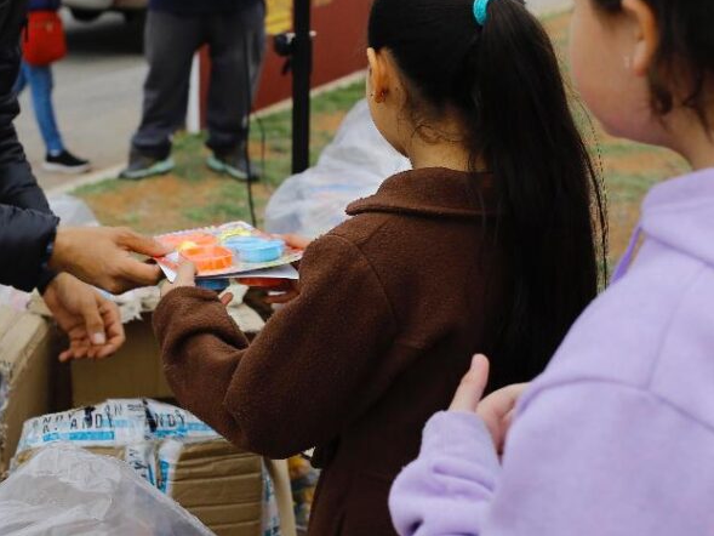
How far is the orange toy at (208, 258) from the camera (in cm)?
206.8
